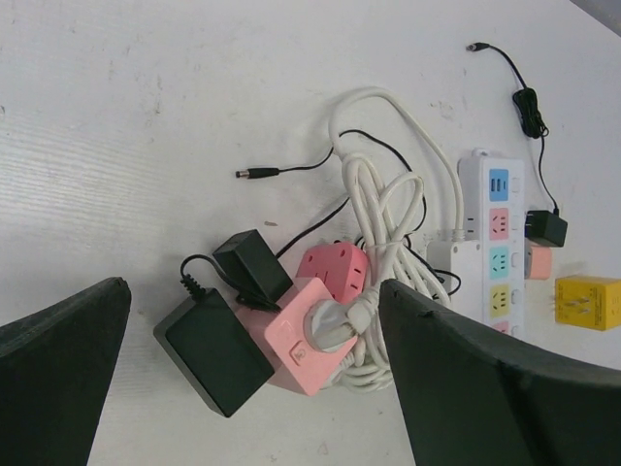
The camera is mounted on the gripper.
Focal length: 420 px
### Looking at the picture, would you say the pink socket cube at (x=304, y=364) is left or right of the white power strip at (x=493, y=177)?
left

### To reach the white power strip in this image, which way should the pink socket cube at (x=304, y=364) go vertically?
up

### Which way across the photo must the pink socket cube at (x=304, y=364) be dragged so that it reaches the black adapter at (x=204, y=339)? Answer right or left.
left

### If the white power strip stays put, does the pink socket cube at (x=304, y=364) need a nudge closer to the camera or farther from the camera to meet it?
farther

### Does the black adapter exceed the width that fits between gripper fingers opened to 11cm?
No

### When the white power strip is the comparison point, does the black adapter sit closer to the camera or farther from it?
closer

